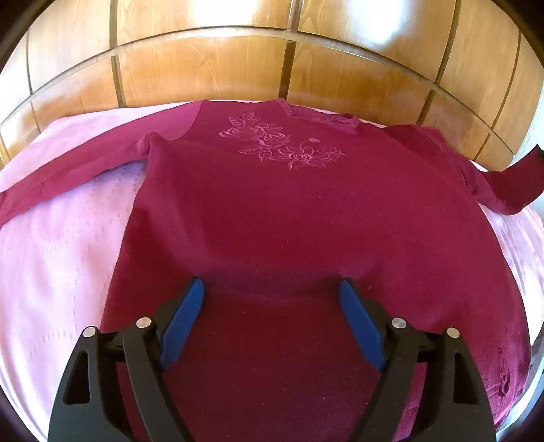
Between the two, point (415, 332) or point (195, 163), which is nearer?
point (415, 332)

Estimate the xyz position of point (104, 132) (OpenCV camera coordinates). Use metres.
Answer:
(-0.249, -0.136, 0.211)

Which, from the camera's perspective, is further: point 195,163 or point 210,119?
point 210,119

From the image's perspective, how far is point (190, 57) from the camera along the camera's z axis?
30.0 cm

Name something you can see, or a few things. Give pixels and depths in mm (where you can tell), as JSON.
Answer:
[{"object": "headboard", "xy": [204, 68], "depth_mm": 326}, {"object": "pink bed", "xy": [61, 245]}]

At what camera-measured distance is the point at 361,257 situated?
4.99 inches

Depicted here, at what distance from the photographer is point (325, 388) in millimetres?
80

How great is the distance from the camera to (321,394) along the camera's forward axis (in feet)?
0.256

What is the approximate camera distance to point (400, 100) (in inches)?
15.27

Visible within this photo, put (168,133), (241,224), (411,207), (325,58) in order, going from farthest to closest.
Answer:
(325,58) → (168,133) → (411,207) → (241,224)

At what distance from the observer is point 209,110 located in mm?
253

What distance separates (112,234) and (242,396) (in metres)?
0.143

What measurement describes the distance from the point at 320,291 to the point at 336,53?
45.8 cm

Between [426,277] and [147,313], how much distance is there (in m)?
0.183

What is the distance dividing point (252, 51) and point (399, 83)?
352 mm

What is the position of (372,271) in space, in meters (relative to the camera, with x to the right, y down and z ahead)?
(0.065, 0.031, 0.123)

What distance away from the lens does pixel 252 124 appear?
0.237 meters

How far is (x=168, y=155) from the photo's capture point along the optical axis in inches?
6.15
